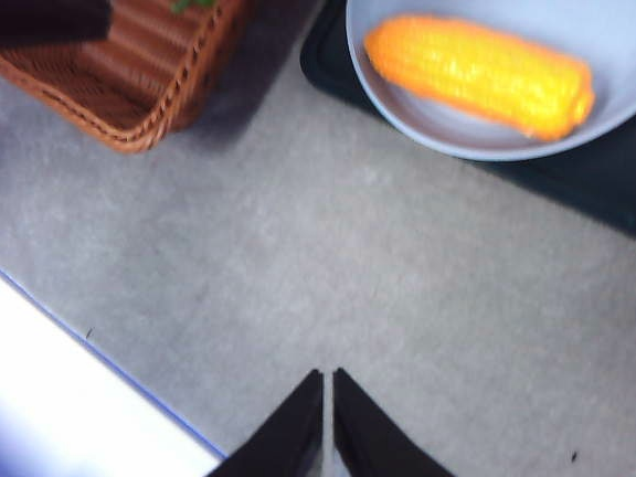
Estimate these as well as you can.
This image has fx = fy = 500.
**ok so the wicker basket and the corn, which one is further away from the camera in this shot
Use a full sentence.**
Of the pair the wicker basket and the corn, the one farther out is the wicker basket.

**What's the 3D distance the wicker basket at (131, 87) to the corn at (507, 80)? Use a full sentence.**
As the crow flies, the wicker basket at (131, 87) to the corn at (507, 80) is 28.6 centimeters.

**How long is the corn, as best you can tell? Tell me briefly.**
The maximum extent of the corn is roughly 13.2 centimeters.

